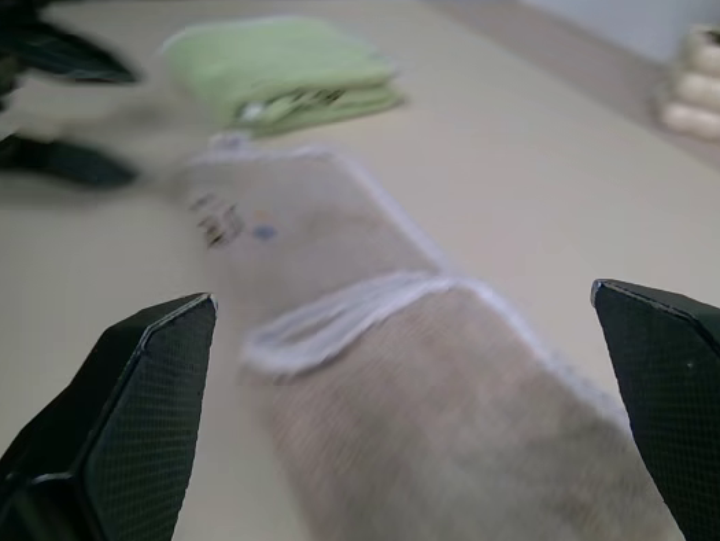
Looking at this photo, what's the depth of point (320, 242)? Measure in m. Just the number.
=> 0.31
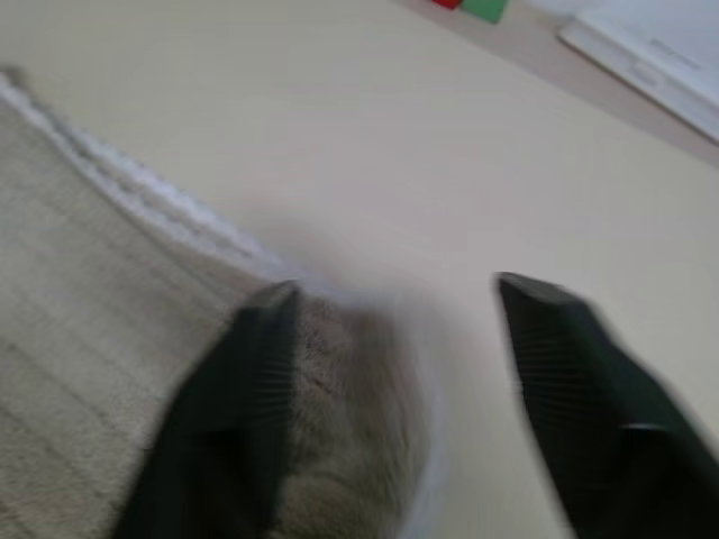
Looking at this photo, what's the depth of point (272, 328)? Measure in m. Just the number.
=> 0.08
